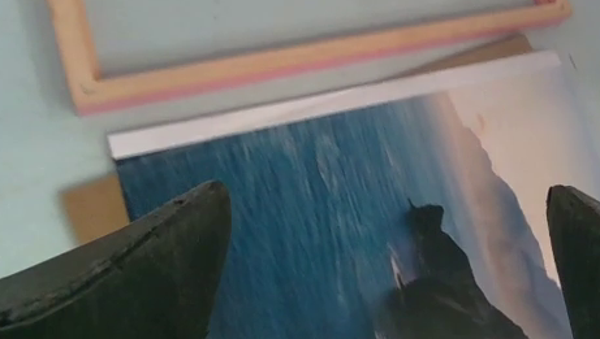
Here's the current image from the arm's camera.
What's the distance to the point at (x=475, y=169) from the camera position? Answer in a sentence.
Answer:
The estimated depth of the point at (x=475, y=169) from the camera is 0.449 meters.
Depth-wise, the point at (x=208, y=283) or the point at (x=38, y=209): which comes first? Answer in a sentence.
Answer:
Between the point at (x=38, y=209) and the point at (x=208, y=283), the nearer to the camera turns out to be the point at (x=208, y=283).
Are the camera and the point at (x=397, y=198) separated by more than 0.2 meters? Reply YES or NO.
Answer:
YES.
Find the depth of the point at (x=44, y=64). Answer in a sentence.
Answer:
Judging by eye, the point at (x=44, y=64) is 0.398 meters from the camera.
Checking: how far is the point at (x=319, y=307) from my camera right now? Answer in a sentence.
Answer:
In camera coordinates, the point at (x=319, y=307) has a depth of 0.395 meters.
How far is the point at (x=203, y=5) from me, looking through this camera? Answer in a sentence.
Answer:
The point at (x=203, y=5) sits 0.435 meters from the camera.
